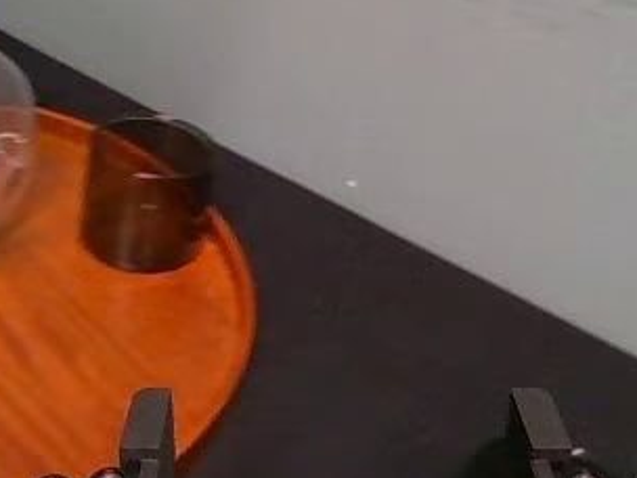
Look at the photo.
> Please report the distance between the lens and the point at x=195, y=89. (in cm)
58.9 centimetres
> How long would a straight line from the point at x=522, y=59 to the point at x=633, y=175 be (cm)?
9.0 centimetres
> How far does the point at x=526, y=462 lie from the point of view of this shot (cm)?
16.5 centimetres
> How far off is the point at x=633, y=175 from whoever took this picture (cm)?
46.2 centimetres
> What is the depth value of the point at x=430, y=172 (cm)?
52.3 centimetres
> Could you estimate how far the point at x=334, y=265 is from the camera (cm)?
48.4 centimetres
